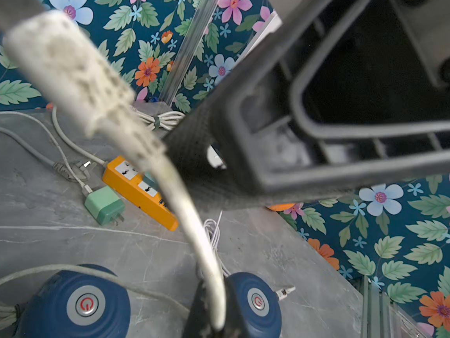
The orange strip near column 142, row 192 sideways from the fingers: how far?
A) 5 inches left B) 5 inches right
A) 5 inches left
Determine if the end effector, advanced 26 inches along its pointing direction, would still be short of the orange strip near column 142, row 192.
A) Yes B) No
B) No
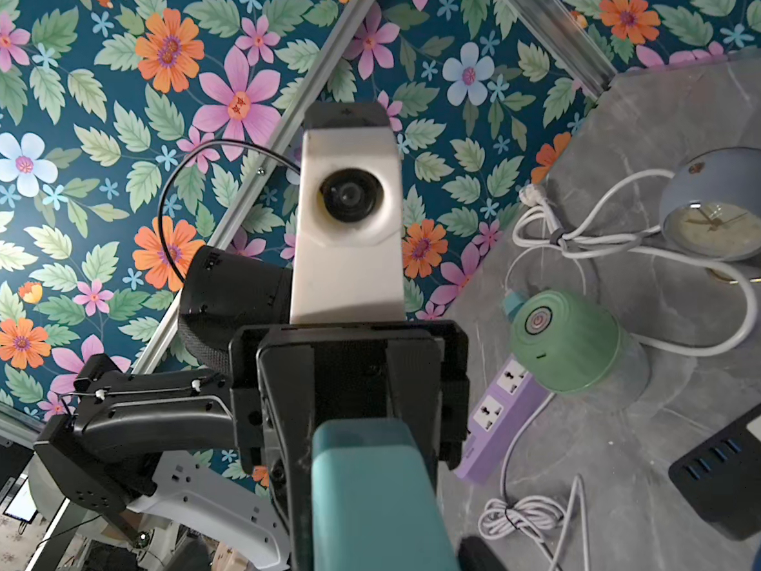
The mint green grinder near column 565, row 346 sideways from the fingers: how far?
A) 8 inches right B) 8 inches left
A) 8 inches right
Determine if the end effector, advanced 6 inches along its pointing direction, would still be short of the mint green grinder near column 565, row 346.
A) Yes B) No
A) Yes
